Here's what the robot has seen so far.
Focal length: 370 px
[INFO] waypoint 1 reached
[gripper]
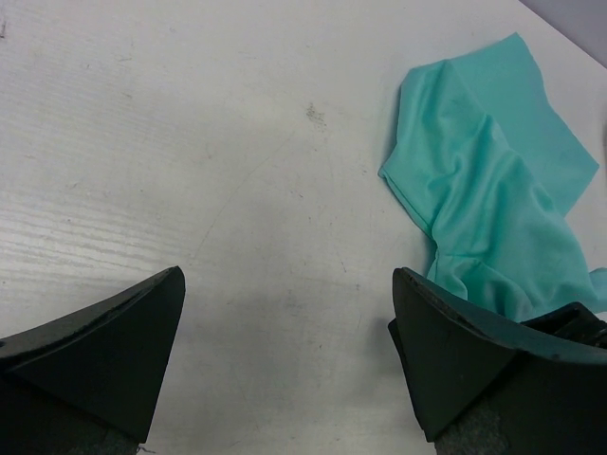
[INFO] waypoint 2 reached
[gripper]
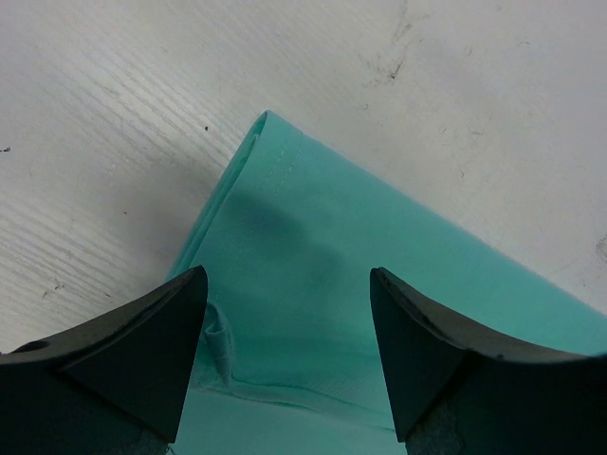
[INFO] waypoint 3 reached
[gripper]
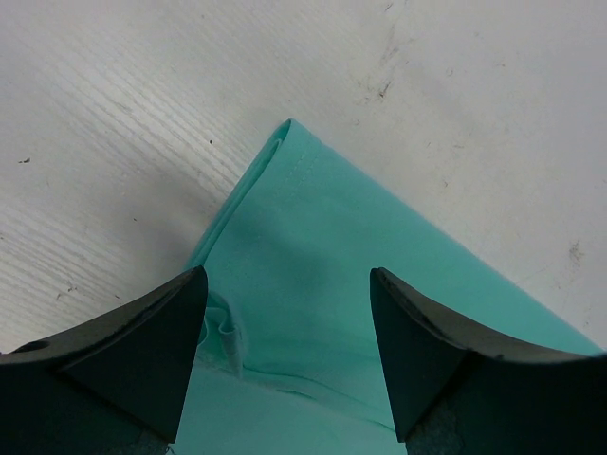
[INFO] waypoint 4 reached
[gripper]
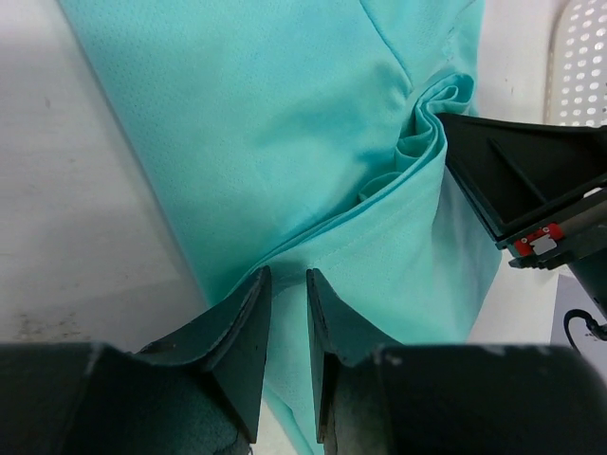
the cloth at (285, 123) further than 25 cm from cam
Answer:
No.
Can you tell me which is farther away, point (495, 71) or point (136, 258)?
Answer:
point (495, 71)
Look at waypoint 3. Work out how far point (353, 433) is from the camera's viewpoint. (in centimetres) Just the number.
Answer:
21.8
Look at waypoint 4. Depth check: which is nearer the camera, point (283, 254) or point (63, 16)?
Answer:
point (63, 16)
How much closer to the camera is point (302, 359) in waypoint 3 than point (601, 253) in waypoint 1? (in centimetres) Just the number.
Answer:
26.9
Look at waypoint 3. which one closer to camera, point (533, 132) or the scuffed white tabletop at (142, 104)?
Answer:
scuffed white tabletop at (142, 104)
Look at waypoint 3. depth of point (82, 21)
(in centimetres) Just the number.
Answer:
15.1
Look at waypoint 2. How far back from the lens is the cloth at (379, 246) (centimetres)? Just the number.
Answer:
19.4
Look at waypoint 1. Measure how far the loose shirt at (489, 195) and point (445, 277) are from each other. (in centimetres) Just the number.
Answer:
7.9
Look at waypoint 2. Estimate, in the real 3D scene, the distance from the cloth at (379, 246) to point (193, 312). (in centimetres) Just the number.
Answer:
10.3
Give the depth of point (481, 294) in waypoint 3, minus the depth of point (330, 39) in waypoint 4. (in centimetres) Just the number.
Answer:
8.5
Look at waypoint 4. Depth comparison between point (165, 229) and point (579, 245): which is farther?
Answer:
point (579, 245)
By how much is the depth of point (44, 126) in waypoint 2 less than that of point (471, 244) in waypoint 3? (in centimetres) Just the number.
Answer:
9.1
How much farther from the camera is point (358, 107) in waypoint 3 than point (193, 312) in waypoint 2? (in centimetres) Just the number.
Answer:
6.5
